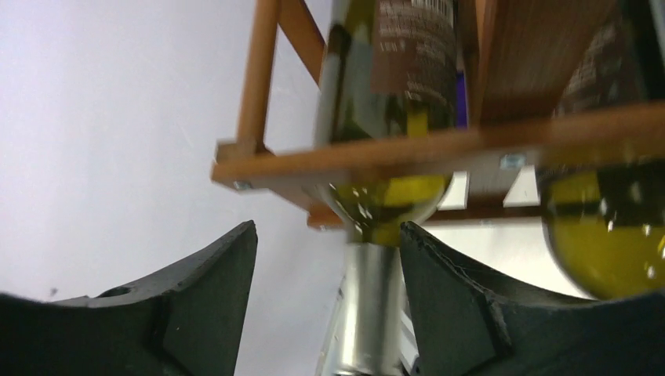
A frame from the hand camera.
the depth at the point at (611, 226)?

120 mm

the depth at the point at (166, 218)?

430 mm

the depth at the point at (81, 281)?

414 mm

the depth at the point at (434, 319)?

100 mm

the depth at the point at (576, 219)?

132 mm

the depth at the point at (336, 225)?

227 mm

